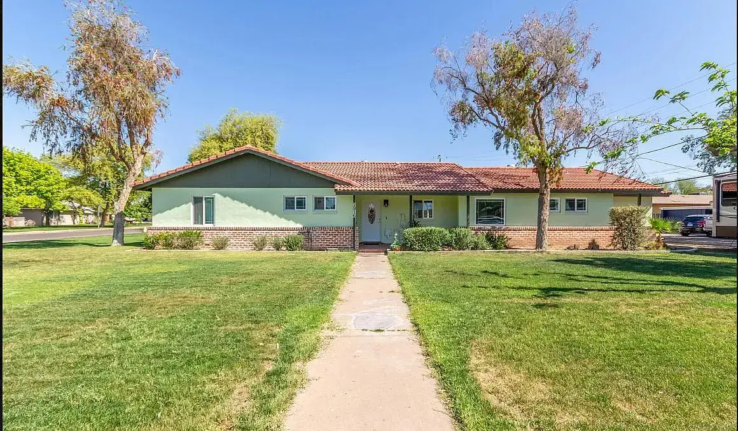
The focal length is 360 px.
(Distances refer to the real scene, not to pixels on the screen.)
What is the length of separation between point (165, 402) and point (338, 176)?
49.1 ft

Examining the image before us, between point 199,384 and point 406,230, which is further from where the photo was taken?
point 406,230

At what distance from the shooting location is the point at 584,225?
17.7 meters

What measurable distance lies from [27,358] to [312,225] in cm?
1264

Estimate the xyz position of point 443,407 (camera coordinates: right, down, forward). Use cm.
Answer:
(63, 161, 306)

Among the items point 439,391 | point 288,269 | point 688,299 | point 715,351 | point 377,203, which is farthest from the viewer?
point 377,203

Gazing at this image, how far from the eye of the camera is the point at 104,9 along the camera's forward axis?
15.8 meters

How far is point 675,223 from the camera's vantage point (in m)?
17.2

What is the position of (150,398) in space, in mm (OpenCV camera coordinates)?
(-1878, 1577, 3133)

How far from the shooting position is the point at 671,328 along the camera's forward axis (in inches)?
189

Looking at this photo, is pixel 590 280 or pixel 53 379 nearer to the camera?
pixel 53 379

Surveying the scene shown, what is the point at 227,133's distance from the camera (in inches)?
1519

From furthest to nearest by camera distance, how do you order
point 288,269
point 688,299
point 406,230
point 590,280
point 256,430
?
point 406,230
point 288,269
point 590,280
point 688,299
point 256,430

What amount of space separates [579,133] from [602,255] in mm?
4884

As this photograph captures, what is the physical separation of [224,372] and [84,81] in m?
17.4

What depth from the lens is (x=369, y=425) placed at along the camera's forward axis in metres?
2.83

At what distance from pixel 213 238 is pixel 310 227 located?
14.2 ft

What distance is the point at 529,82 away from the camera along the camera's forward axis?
46.4 feet

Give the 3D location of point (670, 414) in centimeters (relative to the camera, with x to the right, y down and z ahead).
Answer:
(236, 157, 286)

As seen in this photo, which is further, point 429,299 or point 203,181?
point 203,181

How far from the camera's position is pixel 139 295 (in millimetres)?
6848

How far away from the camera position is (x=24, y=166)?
42625 millimetres

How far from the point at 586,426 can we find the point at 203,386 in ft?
10.5
